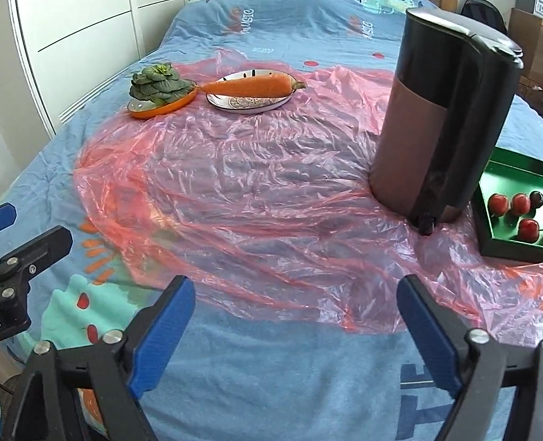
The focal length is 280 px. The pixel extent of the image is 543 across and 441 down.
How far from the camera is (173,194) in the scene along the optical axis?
0.368m

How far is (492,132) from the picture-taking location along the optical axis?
151 mm

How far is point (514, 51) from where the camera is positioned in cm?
14.2

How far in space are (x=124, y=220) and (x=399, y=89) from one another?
0.373 m

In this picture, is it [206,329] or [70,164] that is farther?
[70,164]

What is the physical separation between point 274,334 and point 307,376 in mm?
49

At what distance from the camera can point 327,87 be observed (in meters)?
0.556

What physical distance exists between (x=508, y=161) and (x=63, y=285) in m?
0.717

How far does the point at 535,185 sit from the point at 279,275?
46.3 cm

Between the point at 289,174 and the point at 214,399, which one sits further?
the point at 289,174

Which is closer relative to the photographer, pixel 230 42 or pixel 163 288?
pixel 163 288

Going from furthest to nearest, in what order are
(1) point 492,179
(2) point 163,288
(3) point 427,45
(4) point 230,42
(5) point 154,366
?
(4) point 230,42, (1) point 492,179, (2) point 163,288, (3) point 427,45, (5) point 154,366

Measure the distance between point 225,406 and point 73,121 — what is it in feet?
2.550

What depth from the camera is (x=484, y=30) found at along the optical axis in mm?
156

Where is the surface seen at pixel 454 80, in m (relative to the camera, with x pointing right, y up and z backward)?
(0.158, 0.120, -0.185)

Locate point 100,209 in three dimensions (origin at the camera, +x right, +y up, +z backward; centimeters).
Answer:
(-24.6, 1.1, -35.0)

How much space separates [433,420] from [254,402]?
0.159m

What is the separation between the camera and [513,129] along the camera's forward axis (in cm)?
44.1

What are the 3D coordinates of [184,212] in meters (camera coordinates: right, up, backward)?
(-0.111, 0.009, -0.347)

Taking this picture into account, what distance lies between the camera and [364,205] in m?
0.328

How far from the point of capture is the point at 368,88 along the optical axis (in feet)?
1.761

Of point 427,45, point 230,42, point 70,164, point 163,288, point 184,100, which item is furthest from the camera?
point 230,42

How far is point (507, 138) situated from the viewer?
16.24 inches
